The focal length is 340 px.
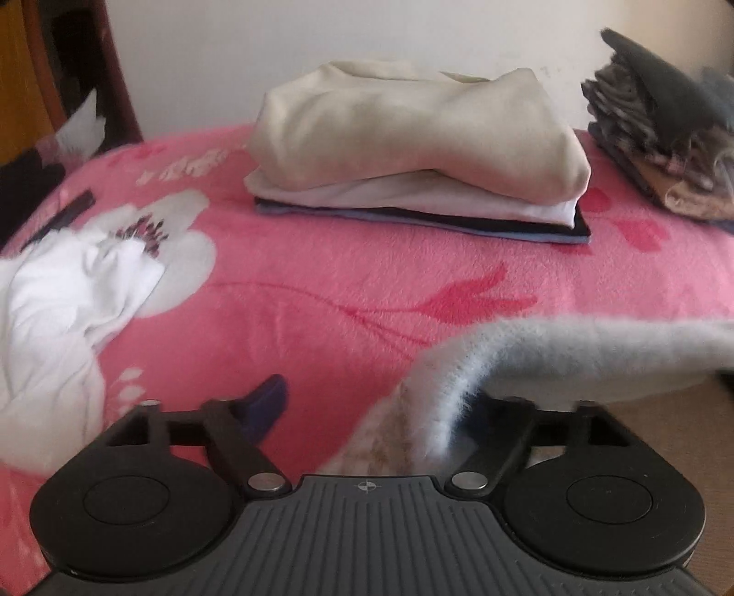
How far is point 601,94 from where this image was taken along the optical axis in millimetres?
316

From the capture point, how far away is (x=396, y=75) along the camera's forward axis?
0.33 meters

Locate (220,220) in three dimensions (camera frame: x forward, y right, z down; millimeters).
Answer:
(310, -145, -79)

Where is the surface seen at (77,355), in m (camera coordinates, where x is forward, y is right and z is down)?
(0.157, -0.184, 0.035)

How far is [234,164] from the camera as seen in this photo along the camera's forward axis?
0.39 metres

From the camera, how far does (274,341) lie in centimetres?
21.7

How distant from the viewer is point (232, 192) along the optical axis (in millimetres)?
342

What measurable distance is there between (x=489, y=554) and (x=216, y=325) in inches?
8.93

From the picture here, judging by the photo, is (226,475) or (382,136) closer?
(226,475)

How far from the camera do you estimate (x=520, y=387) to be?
0.13 metres

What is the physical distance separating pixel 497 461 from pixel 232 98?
1.39 m

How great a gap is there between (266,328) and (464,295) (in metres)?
0.14

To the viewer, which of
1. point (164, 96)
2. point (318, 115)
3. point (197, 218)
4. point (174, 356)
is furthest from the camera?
point (164, 96)

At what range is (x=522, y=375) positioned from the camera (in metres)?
0.13

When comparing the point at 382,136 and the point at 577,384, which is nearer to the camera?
the point at 577,384

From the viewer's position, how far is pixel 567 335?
126mm

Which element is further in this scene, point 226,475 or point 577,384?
point 577,384

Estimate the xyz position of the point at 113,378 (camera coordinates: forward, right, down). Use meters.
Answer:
(0.196, -0.187, 0.057)

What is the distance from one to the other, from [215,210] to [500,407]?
0.33 m

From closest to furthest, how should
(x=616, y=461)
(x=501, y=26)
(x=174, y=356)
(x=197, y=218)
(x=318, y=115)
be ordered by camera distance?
(x=616, y=461) → (x=174, y=356) → (x=318, y=115) → (x=197, y=218) → (x=501, y=26)

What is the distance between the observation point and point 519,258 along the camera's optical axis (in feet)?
0.84

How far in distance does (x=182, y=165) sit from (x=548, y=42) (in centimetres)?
112.1

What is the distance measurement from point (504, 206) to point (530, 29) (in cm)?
102.1
